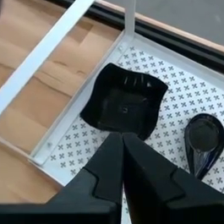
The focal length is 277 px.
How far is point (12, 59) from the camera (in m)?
0.419
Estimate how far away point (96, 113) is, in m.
0.358
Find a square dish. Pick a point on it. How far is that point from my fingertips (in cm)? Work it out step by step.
Where the fingertips would meet: pixel (127, 148), depth ≈ 10.9 cm
Square dish: pixel (122, 102), depth ≈ 36.8 cm
Ahead = object depth - fingertip depth = 36.8 - 10.9 = 25.9 cm
Right of the fingertips ≈ 1.9 cm
Down from the fingertips ≈ -1.6 cm
Distance = √(ahead² + right² + down²) = √(25.9² + 1.9² + (-1.6)²) = 26.0 cm
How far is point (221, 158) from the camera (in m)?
0.335
